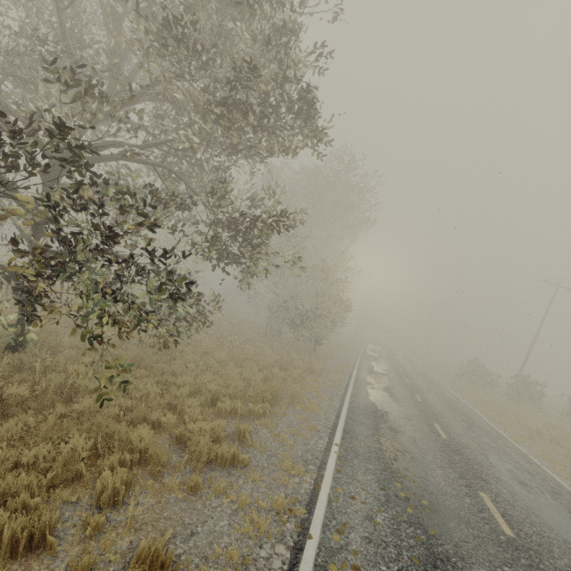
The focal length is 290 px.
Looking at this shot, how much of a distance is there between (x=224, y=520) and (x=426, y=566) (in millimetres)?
3199

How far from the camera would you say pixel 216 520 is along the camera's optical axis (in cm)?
452

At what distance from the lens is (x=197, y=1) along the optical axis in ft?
22.9

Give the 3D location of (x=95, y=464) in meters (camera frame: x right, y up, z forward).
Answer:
(-3.47, -3.28, 5.23)

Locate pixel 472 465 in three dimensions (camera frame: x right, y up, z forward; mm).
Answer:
(5642, -5426, 8617)

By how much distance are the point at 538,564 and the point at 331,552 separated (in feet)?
13.1

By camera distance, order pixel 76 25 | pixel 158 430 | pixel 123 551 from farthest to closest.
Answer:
pixel 76 25, pixel 158 430, pixel 123 551

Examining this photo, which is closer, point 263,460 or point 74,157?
point 74,157

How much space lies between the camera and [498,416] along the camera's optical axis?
17484 millimetres

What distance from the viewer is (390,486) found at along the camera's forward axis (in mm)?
6371

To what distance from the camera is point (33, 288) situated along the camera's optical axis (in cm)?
535

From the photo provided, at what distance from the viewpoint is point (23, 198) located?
4203 mm

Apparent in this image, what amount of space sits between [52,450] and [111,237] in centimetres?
369

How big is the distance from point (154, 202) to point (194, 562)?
23.5ft

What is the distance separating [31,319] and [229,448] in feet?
15.0

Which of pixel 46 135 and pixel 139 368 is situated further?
pixel 139 368

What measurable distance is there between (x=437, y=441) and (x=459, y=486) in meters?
2.98

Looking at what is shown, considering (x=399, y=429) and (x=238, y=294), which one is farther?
(x=238, y=294)

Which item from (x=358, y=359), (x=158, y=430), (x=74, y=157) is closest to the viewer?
(x=74, y=157)

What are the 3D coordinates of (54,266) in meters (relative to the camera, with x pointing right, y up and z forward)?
(-3.91, 0.33, 4.84)

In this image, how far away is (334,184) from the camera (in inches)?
935

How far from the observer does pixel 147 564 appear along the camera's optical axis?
331cm

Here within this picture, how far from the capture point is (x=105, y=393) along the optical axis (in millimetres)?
4934
